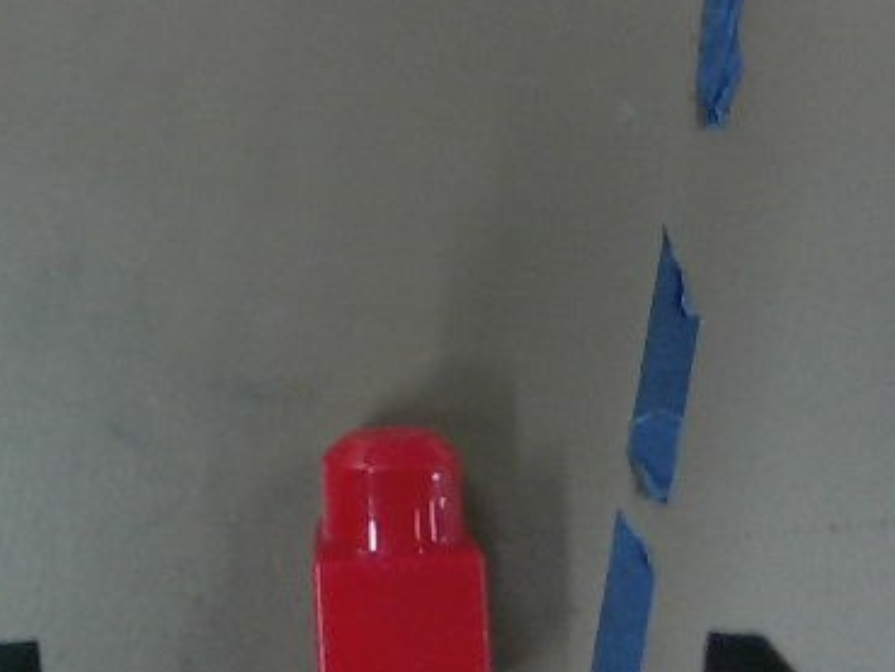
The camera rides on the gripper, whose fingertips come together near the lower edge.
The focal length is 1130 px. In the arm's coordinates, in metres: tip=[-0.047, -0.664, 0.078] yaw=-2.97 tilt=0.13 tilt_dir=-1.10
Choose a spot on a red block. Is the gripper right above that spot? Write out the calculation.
Red block: pixel (401, 629)
Where the gripper would land: (359, 584)
Gap right in the image ≈ 0.008 m
Gap up in the image ≈ -0.008 m
Image right, in the arm's axes = (cos(yaw), sin(yaw)) = (cos(-2.97), sin(-2.97)) = (-0.985, -0.171)
Image up, in the arm's axes = (-sin(yaw), cos(yaw)) = (0.171, -0.985)
Move = gap right * image right + gap up * image up = 0.008 * (-0.985, -0.171) + (-0.008) * (0.171, -0.985) = (-0.009, 0.007) m
Goal = tip + move = (-0.047, -0.664) + (-0.009, 0.007) = (-0.056, -0.657) m
Distance to move = sqrt((-0.009)^2 + 0.007^2) = 0.011 m
Lined up (within 0.02 m)? 0.011 < 0.02, so yes
